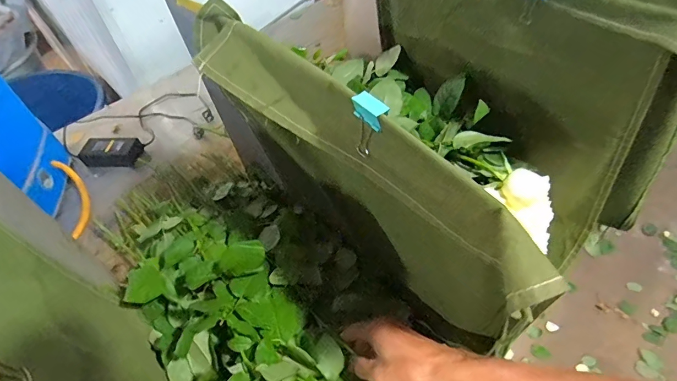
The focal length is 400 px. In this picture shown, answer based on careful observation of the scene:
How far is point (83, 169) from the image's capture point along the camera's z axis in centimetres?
87.6

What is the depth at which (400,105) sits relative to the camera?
24.17 inches

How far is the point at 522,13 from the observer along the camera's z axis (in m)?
0.482

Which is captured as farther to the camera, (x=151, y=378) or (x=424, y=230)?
(x=151, y=378)

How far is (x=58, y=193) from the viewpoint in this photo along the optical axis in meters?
0.790

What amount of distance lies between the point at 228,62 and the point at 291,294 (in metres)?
0.317

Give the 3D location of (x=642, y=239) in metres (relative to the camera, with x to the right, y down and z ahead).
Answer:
(1.095, 0.176, 1.425)

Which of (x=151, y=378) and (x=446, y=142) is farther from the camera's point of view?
(x=446, y=142)

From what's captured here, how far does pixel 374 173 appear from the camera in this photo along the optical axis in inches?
14.34

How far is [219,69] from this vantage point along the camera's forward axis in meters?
0.438

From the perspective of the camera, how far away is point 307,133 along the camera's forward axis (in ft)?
1.302

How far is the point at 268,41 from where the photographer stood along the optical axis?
399mm

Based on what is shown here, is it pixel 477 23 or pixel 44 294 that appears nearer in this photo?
pixel 44 294

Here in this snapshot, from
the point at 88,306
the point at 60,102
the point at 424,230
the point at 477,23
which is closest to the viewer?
the point at 424,230

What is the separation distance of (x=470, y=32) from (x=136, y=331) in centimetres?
61.1

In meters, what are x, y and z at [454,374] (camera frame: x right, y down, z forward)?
(0.117, 0.184, 0.395)

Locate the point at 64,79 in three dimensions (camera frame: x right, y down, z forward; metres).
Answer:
(-0.961, -0.390, 1.384)

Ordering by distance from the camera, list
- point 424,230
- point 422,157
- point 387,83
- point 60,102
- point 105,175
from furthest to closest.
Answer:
point 60,102 → point 105,175 → point 387,83 → point 424,230 → point 422,157

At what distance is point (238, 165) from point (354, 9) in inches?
15.00

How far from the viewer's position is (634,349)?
1.219 m

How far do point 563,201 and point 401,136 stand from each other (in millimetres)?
442

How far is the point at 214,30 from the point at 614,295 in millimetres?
1467

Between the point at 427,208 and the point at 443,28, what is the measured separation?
14.60 inches
